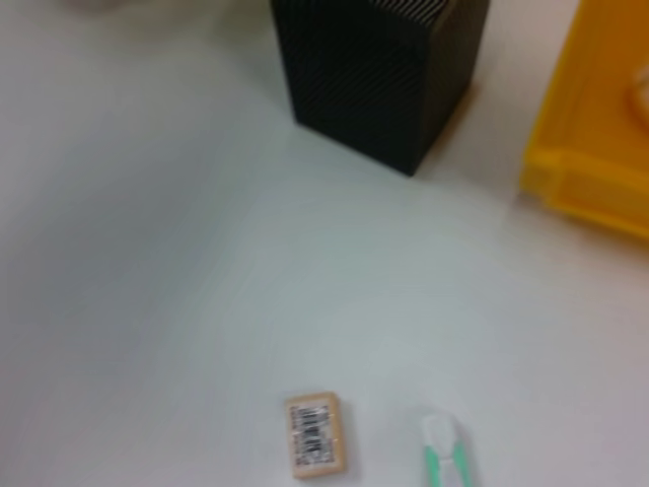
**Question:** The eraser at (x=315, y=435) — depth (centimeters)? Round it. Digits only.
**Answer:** 25

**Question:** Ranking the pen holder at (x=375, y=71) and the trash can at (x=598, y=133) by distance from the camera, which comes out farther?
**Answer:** trash can

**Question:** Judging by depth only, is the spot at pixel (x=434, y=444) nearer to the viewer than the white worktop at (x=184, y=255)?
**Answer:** yes

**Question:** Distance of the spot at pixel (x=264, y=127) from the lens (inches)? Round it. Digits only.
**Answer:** 13

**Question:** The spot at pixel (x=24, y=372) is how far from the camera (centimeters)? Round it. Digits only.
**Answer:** 29

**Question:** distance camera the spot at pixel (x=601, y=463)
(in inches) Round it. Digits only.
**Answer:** 10

